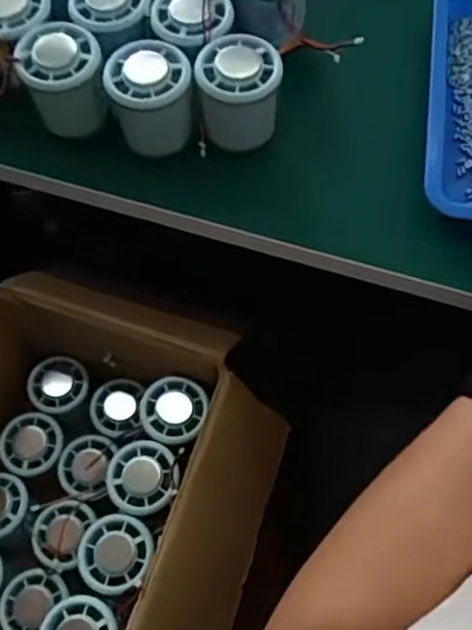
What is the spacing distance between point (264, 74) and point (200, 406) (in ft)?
0.855

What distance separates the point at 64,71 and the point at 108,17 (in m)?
0.055

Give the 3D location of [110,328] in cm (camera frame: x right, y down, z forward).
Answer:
(-10.1, 1.1, 50.1)

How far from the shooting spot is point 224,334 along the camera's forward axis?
0.522 meters

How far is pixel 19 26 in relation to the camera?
43.5 cm

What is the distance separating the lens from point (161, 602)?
0.401m

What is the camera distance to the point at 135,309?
523 mm

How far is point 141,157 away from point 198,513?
10.27 inches

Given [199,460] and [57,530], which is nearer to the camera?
[199,460]

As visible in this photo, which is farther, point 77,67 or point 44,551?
point 44,551

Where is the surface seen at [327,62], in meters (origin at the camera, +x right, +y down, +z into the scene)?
(0.064, -0.176, 0.440)

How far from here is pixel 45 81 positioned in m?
0.413

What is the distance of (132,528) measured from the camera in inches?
18.90

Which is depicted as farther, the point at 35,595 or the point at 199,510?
the point at 35,595

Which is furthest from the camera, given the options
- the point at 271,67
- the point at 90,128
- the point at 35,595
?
the point at 35,595

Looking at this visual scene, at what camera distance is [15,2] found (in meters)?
0.442

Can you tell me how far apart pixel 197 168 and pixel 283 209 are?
0.072 meters

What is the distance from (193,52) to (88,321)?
218mm

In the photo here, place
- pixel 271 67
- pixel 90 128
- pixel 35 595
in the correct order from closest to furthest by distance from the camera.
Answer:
pixel 271 67 → pixel 90 128 → pixel 35 595

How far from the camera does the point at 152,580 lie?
1.343ft

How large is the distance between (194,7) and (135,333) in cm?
24.1

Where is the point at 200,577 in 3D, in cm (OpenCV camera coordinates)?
(-2.4, 17.9, 41.9)

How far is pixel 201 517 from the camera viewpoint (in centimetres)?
43.8
